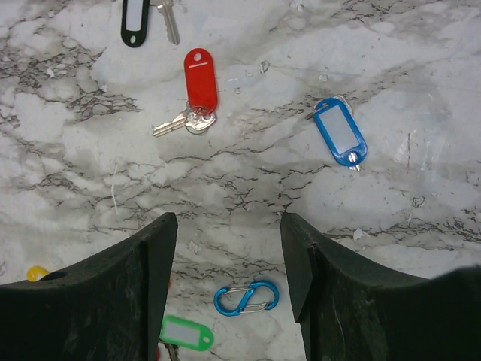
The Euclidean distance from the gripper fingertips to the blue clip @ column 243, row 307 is 10.7 cm.
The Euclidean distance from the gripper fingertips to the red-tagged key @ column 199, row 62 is 12.7 cm.
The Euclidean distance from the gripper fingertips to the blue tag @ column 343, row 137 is 10.0 cm.
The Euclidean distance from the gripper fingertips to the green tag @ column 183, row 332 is 14.4 cm.
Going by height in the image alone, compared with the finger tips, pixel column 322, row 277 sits lower.
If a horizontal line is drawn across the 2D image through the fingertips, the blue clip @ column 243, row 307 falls below it.
